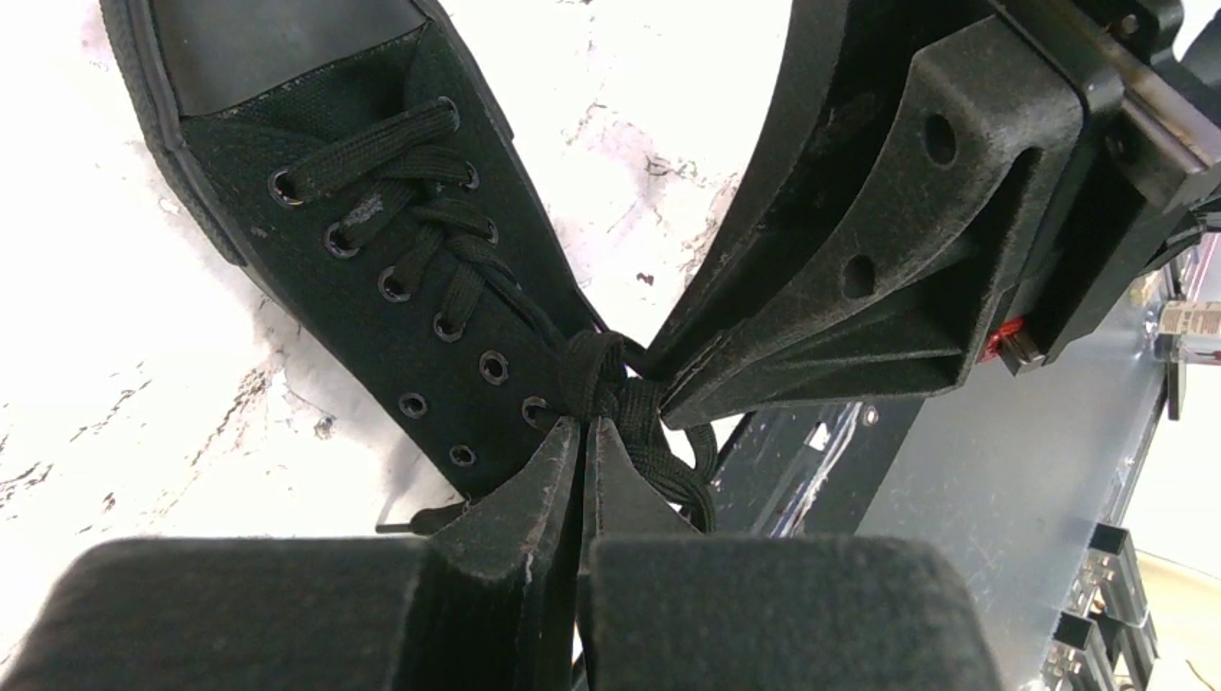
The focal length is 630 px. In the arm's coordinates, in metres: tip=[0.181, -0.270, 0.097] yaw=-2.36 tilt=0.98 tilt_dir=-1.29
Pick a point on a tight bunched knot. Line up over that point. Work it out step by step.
Tight bunched knot: pixel (592, 372)
Where the gripper would land: (532, 417)
Error right in the picture ≈ 0.004 m
Error up in the picture ≈ 0.014 m
Picture right, in the arm's axes = (cos(yaw), sin(yaw)) = (cos(-2.36), sin(-2.36)) = (-0.710, -0.704)
Picture up, in the arm's axes = (-sin(yaw), cos(yaw)) = (0.704, -0.710)
Move = error right × picture right + error up × picture up = 0.004 × (-0.710, -0.704) + 0.014 × (0.704, -0.710) = (0.007, -0.013) m
Goal = tip + move = (0.181, -0.270) + (0.007, -0.013) = (0.188, -0.283) m
Length of the move = √(0.007² + (-0.013)²) = 0.015 m
Lined up already (within 0.02 m)? 0.015 < 0.02, so yes
